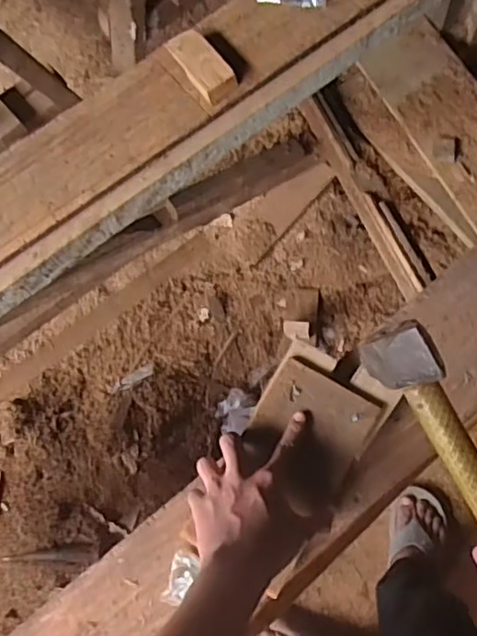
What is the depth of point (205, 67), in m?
0.80
